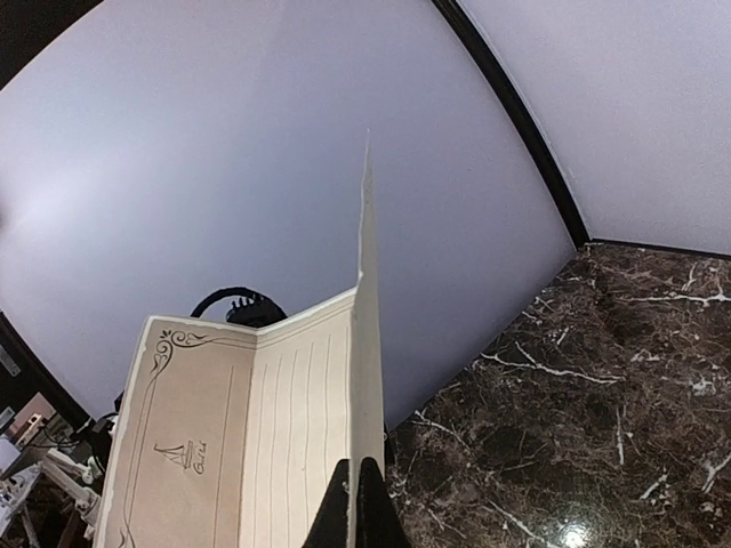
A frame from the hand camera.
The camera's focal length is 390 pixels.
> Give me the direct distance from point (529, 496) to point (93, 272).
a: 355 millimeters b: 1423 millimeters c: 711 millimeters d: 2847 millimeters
c
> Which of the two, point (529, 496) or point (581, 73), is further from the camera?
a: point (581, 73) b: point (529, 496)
a
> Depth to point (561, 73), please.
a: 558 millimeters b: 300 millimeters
a
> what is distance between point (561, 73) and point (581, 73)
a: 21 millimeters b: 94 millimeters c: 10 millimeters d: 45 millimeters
d
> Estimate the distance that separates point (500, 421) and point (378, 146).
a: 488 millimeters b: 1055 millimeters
a
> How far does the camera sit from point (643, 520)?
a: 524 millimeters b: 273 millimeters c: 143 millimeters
b
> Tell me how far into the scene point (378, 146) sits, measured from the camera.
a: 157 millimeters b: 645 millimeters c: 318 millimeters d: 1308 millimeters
b
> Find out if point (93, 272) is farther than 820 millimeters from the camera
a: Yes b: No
b
